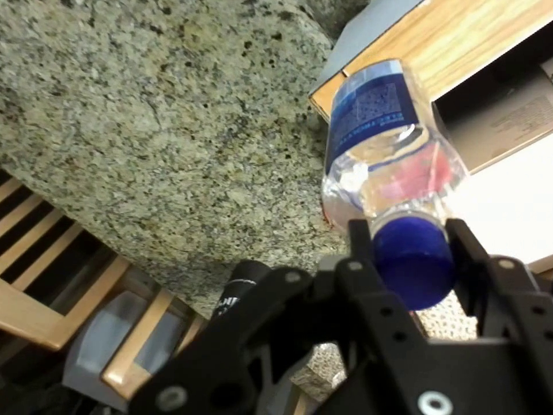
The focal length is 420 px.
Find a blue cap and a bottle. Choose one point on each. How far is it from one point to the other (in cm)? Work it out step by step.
Blue cap: pixel (413, 258), depth: about 14.6 cm
Bottle: pixel (396, 169), depth: about 17.9 cm
Gap across the image: about 3.4 cm
Depth gap = 17.9 - 14.6 = 3.3 cm
Straight-line distance = sqrt(gap across the image^2 + depth gap^2) = sqrt(3.4^2 + 3.3^2) = 4.7 cm
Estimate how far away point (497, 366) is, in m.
0.090
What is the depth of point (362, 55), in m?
0.310
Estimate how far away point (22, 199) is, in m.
1.389
